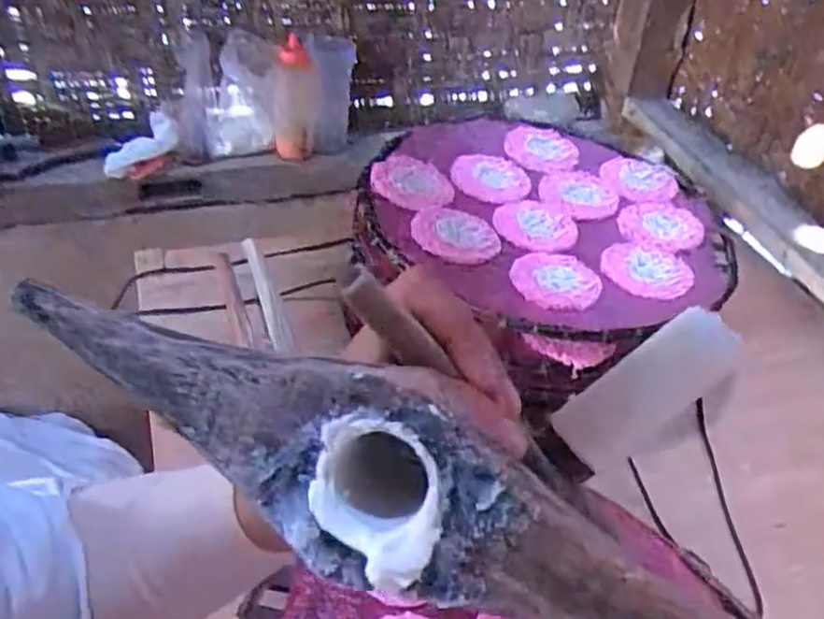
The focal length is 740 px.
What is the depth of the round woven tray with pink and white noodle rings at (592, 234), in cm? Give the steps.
Opposite edges: (375, 201), (734, 290)
Physical size ≈ 36.1 cm
Size in pixels = √((734 - 375)² + (290 - 201)²) = 370 px
Depth = focal length · physical size / size in pixels = 740 · 36.1 / 370 = 72.2 cm
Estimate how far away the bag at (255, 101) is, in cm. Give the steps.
Opposite edges: (177, 102), (349, 102)
Physical size ≈ 26.2 cm
Size in pixels = 349 - 177 = 172 px
Depth = focal length · physical size / size in pixels = 740 · 26.2 / 172 = 112.7 cm
